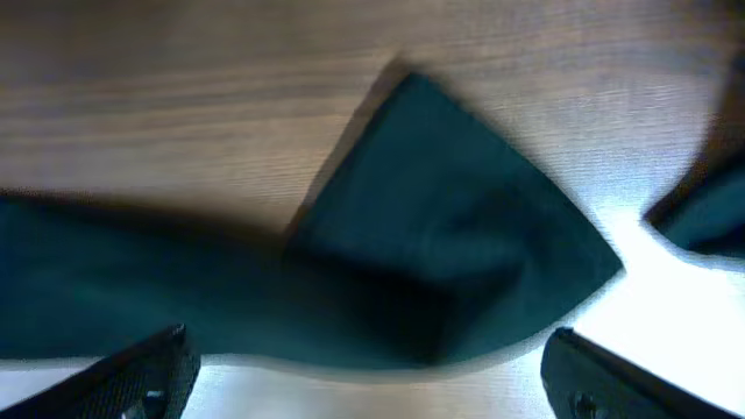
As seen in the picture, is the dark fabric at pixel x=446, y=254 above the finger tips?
yes

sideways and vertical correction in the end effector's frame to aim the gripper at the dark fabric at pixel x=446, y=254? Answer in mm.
right: 40, down: 35

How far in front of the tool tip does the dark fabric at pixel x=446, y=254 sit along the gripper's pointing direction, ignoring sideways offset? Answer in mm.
101

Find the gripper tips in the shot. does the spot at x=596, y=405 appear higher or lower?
lower

